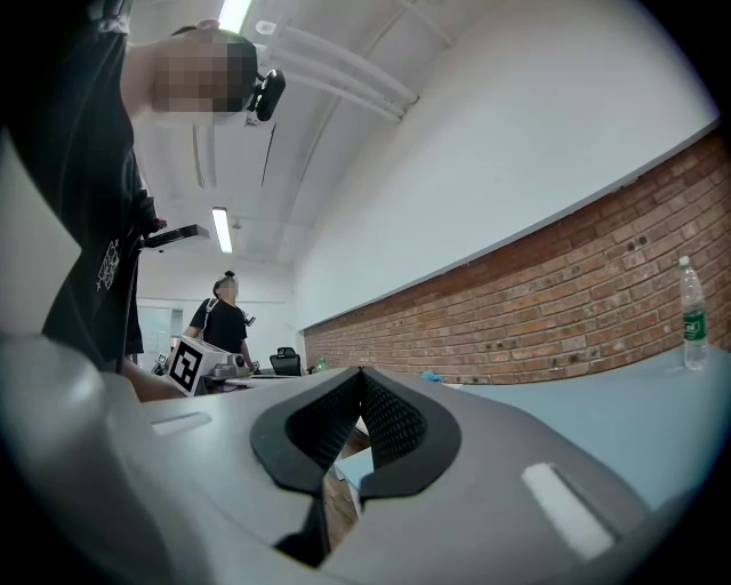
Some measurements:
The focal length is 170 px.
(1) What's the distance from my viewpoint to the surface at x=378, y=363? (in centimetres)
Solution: Approx. 143.0 centimetres
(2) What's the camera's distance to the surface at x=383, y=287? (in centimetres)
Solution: Approx. 122.6 centimetres
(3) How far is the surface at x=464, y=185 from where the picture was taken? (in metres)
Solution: Approx. 0.702 metres
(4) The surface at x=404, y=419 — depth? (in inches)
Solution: Approx. 2.6 inches
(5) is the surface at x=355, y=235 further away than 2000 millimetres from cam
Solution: No
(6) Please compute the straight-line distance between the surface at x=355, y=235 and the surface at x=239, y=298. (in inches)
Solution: Approx. 127.1 inches
